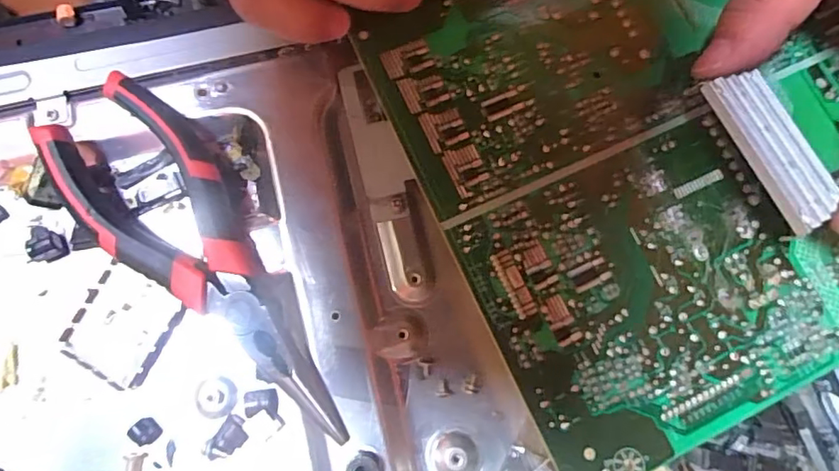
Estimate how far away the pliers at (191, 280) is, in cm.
20.6
